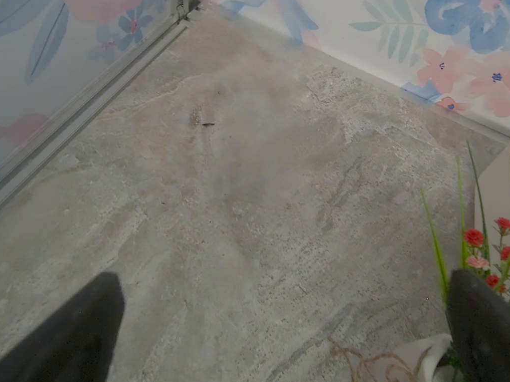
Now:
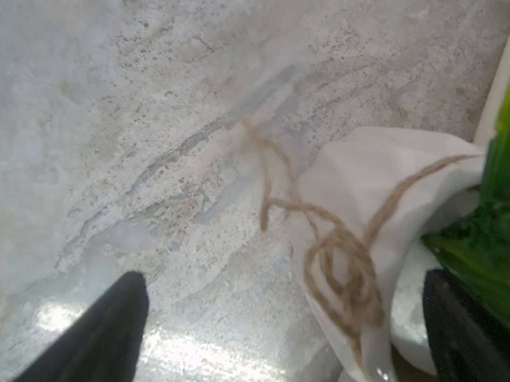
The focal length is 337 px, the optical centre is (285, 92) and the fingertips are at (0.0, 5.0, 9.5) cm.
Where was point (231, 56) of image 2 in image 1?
[316, 297]
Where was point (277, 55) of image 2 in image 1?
[341, 297]
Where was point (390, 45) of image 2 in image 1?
[405, 291]
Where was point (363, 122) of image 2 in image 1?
[398, 343]
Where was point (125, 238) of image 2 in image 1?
out of view
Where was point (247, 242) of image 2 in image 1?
out of view
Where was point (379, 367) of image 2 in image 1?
out of view
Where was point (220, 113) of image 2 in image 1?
[312, 334]
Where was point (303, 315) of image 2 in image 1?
out of view
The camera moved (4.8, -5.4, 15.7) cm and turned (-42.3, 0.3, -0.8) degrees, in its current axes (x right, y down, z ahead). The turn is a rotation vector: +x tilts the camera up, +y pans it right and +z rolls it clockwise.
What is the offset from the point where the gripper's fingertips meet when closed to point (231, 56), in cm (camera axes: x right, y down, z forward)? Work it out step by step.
Match in image 1: (316, 297)
Lens distortion: small
Without the rotation = (316, 297) rotated by (42.3, -0.3, 0.8) degrees = (309, 27)
Parallax in x = 309 − 231 = 78 px
Pixels from centre = 309 − 285 = 24 px
Depth = (focal length × move right − pixels from centre × move ahead) / parallax = (337 × 4.8 − 24 × 15.7) / 78 = (1617.6 − 376.8) / 78 = 1240.8 / 78 = 15.9 cm
Right of the camera = (x − centre x) × depth / focal length = (231 − 285) × 15.9 / 337 = -2.5 cm
Down from the camera = (y − centre y) × depth / focal length = (56 − 92) × 15.9 / 337 = -1.7 cm
Offset = (right, down, depth) − fingertips = (-2.5, -1.7, 15.9) − (0.0, 5.0, 9.5) = (-2.5, -6.7, 6.4) cm
Between the fingers? no
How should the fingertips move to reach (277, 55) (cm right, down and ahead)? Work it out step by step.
Match in image 1: (341, 297)
Lens distortion: small
Without the rotation = (341, 297) rotated by (42.3, -0.3, 0.8) degrees = (331, 27)
Parallax in x = 331 − 277 = 54 px
Pixels from centre = 331 − 285 = 46 px
Depth = (focal length × move right − pixels from centre × move ahead) / parallax = (337 × 4.8 − 46 × 15.7) / 54 = (1617.6 − 722.2) / 54 = 895.4 / 54 = 16.6 cm
Right of the camera = (x − centre x) × depth / focal length = (277 − 285) × 16.6 / 337 = -0.4 cm
Down from the camera = (y − centre y) × depth / focal length = (55 − 92) × 16.6 / 337 = -1.8 cm
Offset = (right, down, depth) − fingertips = (-0.4, -1.8, 16.6) − (0.0, 5.0, 9.5) = (-0.4, -6.8, 7.1) cm
Between the fingers? no
